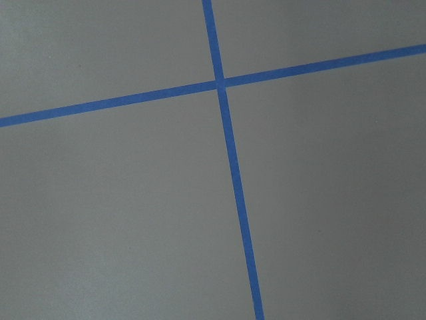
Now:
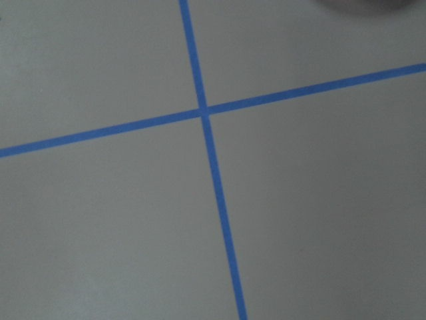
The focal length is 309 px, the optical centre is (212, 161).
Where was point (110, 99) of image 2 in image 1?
[122, 68]
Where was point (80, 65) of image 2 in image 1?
[91, 30]
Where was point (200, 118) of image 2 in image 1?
[216, 90]
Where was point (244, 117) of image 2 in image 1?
[263, 91]
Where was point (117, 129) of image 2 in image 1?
[129, 100]
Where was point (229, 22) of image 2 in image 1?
out of view
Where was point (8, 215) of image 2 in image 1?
[13, 187]
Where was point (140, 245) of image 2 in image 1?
[150, 222]
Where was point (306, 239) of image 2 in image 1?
[323, 221]
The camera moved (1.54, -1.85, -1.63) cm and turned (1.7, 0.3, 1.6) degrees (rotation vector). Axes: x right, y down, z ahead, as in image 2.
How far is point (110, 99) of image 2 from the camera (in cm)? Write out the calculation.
Same point in image 1: (122, 68)
Lens distortion: small
With the camera's turn undone = (122, 68) rotated by (-1.7, -0.3, -1.6) degrees = (119, 80)
Disparity in y = 80 - 99 = -19 px
Pixels from centre = 80 - 161 = -81 px
Depth = (focal length * move down - pixels from centre * move ahead) / disparity = (309 * (-1.85) - (-81) * (-1.63)) / (-19) = (-571.65 - 132.03) / (-19) = -703.68 / (-19) = 37.0 cm
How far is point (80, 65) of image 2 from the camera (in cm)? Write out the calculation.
Same point in image 1: (91, 30)
Lens distortion: small
With the camera's turn undone = (91, 30) rotated by (-1.7, -0.3, -1.6) degrees = (87, 44)
Disparity in y = 44 - 65 = -21 px
Pixels from centre = 44 - 161 = -117 px
Depth = (focal length * move down - pixels from centre * move ahead) / disparity = (309 * (-1.85) - (-117) * (-1.63)) / (-21) = (-571.65 - 190.71) / (-21) = -762.36 / (-21) = 36.3 cm
